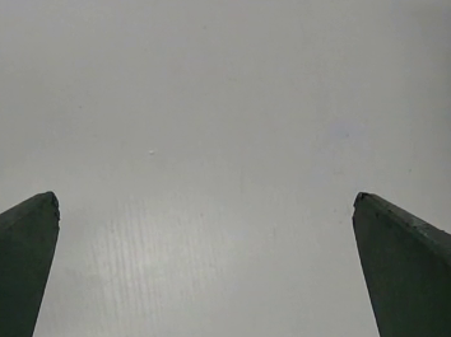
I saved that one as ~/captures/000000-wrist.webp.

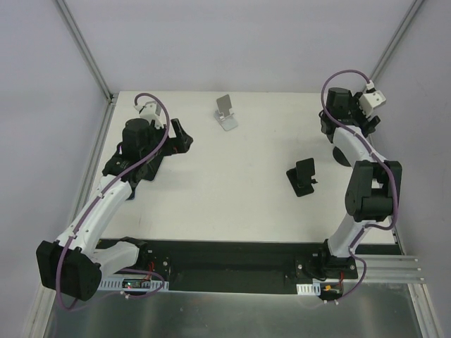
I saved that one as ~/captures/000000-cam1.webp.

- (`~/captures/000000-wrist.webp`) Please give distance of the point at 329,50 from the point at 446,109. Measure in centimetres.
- ~14.9 cm.
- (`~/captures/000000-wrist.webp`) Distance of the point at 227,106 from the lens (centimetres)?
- ~41.0 cm.
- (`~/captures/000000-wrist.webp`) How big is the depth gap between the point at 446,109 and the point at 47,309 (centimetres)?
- ~18.4 cm.
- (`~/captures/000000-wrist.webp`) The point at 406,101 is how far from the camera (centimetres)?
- ~49.4 cm.
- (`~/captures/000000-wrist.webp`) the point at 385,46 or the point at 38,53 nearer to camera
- The point at 38,53.
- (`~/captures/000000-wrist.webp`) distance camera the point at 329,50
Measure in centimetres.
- ~46.4 cm.
